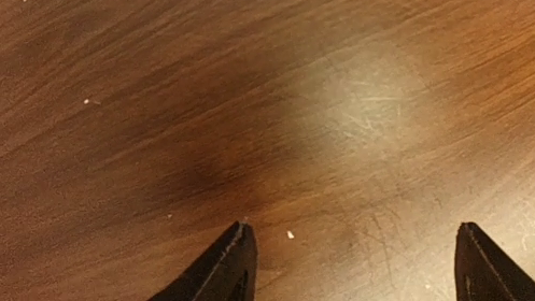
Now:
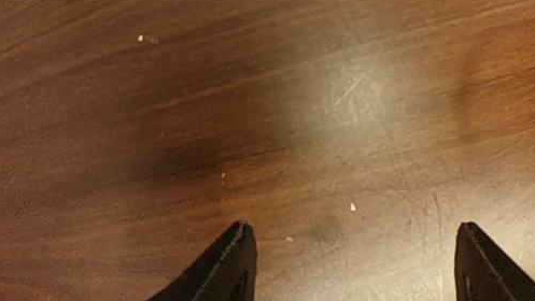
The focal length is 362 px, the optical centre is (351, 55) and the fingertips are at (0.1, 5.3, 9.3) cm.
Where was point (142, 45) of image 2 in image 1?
[89, 107]
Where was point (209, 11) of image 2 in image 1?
[138, 68]
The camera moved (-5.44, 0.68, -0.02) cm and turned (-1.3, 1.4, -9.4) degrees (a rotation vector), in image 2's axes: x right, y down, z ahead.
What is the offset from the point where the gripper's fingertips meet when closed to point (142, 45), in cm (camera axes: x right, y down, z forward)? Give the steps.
Same point in image 1: (89, 107)
Lens distortion: too large to triangulate
Depth ≈ 18.2 cm
Right of the camera ≈ -11.8 cm
Down from the camera ≈ -0.5 cm
From the fingertips = (right, down, depth) - fingertips = (-11.8, -0.5, 18.2) - (0.1, 5.3, 9.3) = (-11.9, -5.8, 8.9) cm
Between the fingers? no
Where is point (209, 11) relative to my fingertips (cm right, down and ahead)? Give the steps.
Same point in image 1: (138, 68)
Lens distortion: too large to triangulate
Depth ≈ 19.4 cm
Right of the camera ≈ -8.1 cm
Down from the camera ≈ -2.5 cm
From the fingertips = (right, down, depth) - fingertips = (-8.1, -2.5, 19.4) - (0.1, 5.3, 9.3) = (-8.2, -7.8, 10.1) cm
Between the fingers? no
